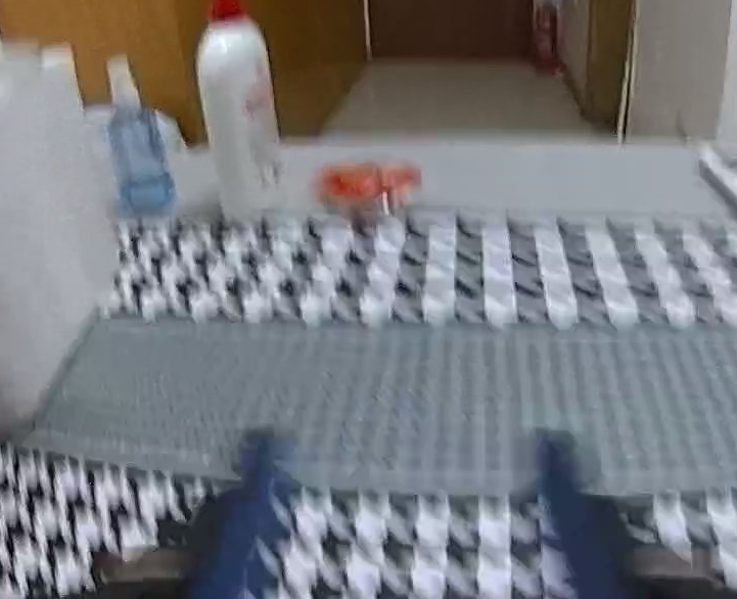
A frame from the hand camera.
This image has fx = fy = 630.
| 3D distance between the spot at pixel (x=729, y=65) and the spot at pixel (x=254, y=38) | 1154 mm |
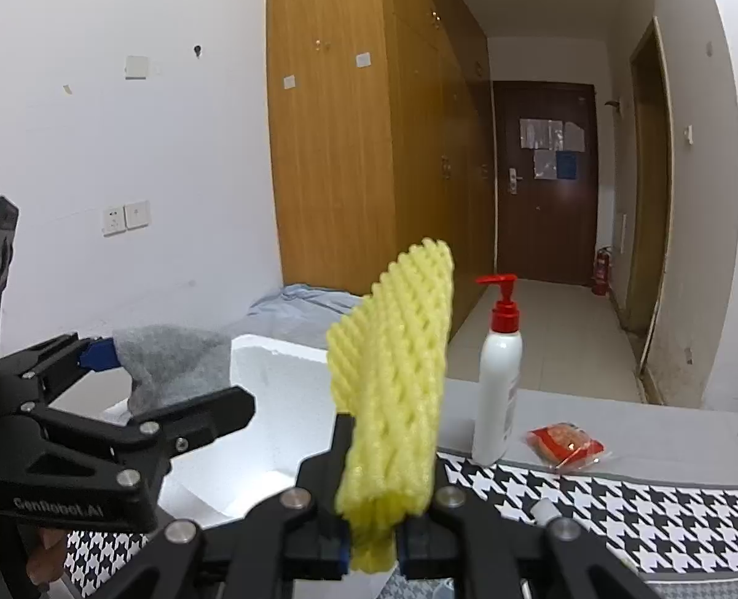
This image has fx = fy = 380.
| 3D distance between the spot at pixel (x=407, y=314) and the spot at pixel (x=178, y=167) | 1358 mm |
